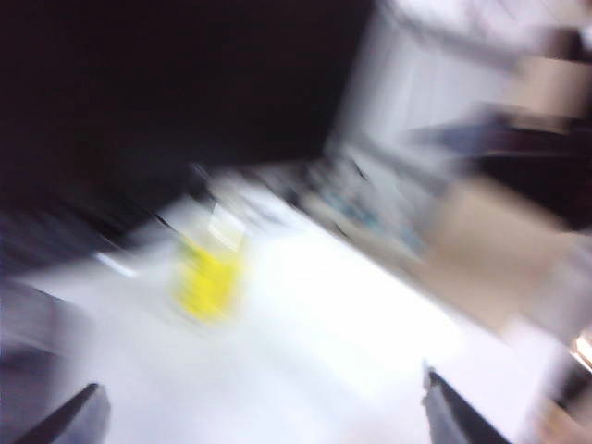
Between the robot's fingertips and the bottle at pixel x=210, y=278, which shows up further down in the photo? The robot's fingertips.
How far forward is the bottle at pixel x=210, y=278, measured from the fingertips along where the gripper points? ~26.4 cm.
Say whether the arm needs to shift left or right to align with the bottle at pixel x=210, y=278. Left.
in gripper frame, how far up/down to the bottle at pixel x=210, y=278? 16.5 cm down.
